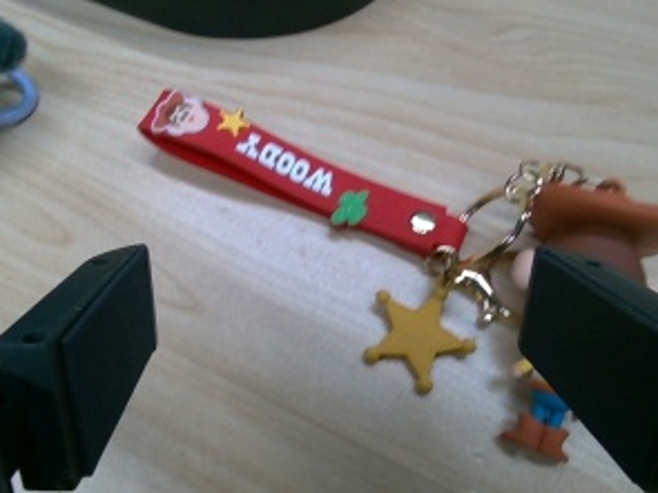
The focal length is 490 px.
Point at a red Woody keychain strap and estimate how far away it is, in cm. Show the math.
Location: (201, 132)
Opposite edges: (153, 110), (460, 242)
Apparent span = √((460 − 153)² + (242 − 110)²) = 334 px
Real span ≈ 10.4 cm
Depth = focal length × real span ÷ apparent span = 490 × 10.4 ÷ 334 = 15.3 cm
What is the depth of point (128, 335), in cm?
8.4
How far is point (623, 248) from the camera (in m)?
0.121
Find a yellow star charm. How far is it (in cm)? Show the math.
Location: (418, 340)
Opposite edges: (390, 330), (473, 348)
Apparent span = √((473 − 390)² + (348 − 330)²) = 85 px
Real span ≈ 2.3 cm
Depth = focal length × real span ÷ apparent span = 490 × 2.3 ÷ 85 = 13.3 cm
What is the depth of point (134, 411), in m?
0.128
